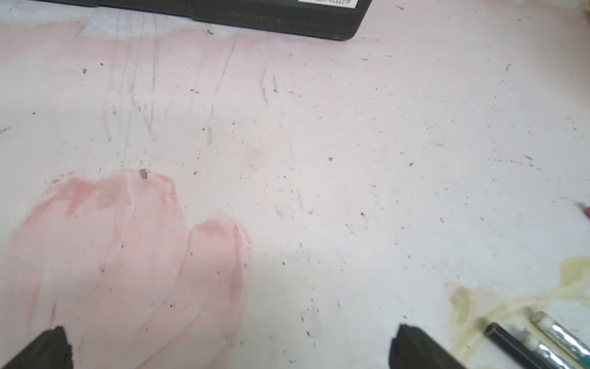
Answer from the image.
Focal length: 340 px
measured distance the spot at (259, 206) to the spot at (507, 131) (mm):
189
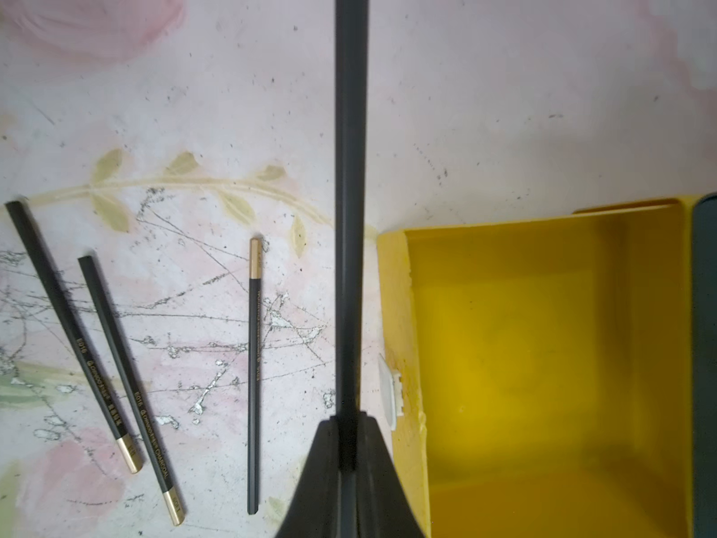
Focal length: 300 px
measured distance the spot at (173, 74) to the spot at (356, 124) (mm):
190
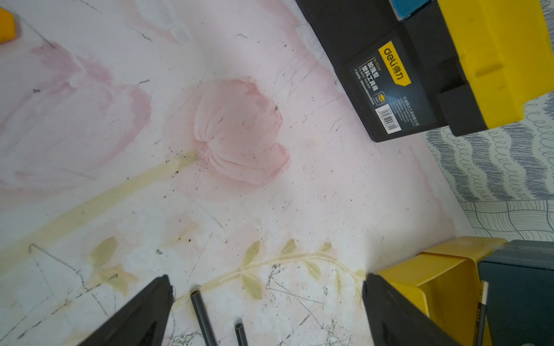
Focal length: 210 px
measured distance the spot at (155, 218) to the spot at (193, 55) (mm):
144
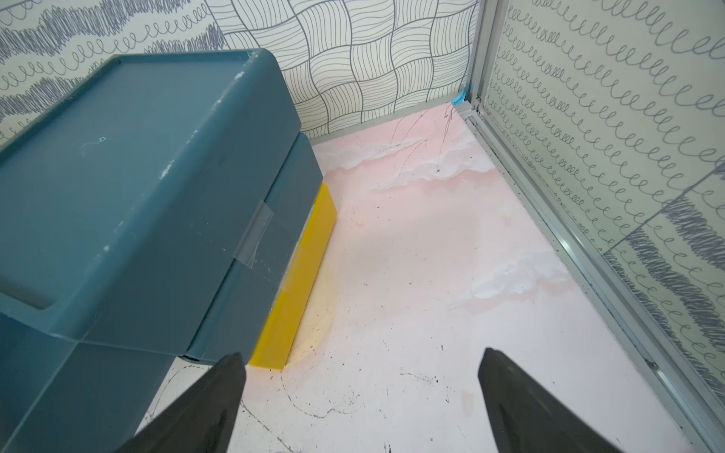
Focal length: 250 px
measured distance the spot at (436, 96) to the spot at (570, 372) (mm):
459
